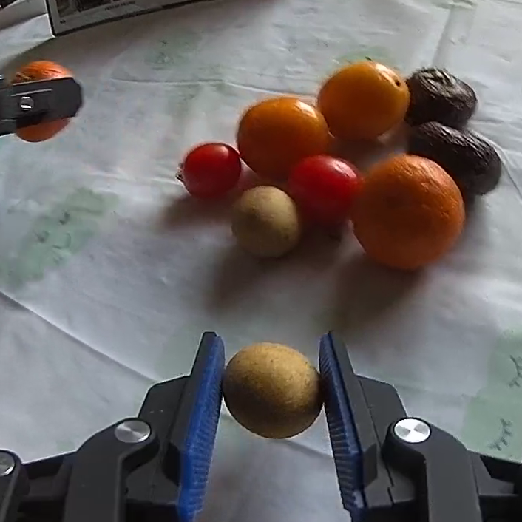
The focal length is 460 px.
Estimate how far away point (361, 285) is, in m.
0.16
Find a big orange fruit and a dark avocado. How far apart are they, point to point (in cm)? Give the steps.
Big orange fruit: at (409, 210), depth ≈ 14.3 cm
Dark avocado: at (466, 156), depth ≈ 15.7 cm
Offset in the image plane ≈ 3.5 cm
Depth offset = 15.7 − 14.3 = 1.4 cm
Total distance = √(offset in the image plane² + depth offset²) = √(3.5² + 1.4²) = 3.8 cm
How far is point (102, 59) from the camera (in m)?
0.35
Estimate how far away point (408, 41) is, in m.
0.28
